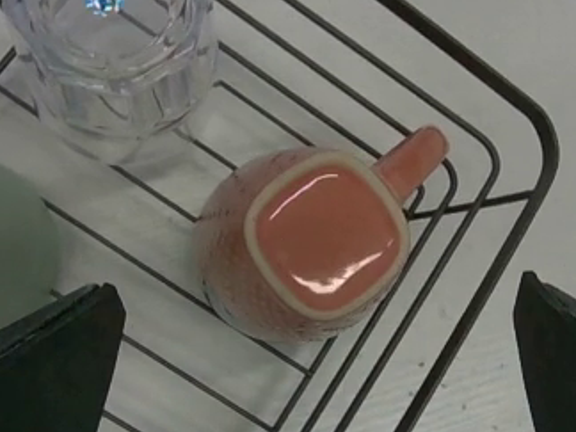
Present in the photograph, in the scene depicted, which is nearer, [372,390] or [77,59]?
[77,59]

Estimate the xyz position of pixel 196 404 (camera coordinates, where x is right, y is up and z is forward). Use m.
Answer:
(-0.042, -0.088, 0.328)

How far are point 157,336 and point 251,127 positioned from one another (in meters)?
0.111

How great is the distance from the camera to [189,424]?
326 mm

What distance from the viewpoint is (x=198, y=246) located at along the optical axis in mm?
282

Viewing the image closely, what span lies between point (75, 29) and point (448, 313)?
0.225 metres

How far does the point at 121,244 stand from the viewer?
0.332 meters

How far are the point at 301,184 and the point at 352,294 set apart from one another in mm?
38

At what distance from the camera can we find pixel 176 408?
326 millimetres

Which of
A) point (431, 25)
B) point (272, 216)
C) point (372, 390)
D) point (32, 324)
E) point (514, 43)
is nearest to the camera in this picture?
point (32, 324)

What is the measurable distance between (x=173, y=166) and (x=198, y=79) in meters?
0.082

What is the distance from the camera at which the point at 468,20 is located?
0.376 meters

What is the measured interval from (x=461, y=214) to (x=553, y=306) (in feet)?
0.806

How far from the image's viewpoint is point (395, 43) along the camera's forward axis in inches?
14.44

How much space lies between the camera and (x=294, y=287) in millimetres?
214

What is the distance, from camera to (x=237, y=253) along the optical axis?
226 mm

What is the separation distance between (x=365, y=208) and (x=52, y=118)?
5.39 inches

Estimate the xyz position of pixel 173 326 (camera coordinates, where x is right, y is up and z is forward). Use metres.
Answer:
(-0.053, -0.052, 0.331)

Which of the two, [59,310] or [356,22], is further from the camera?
[356,22]

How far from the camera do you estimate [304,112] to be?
0.353 m

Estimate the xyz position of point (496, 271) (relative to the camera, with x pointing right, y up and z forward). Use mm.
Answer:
(76, -20, 247)

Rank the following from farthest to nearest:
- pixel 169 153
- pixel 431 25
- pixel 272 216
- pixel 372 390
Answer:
pixel 372 390 > pixel 169 153 > pixel 431 25 > pixel 272 216

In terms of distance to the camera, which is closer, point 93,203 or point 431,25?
point 431,25
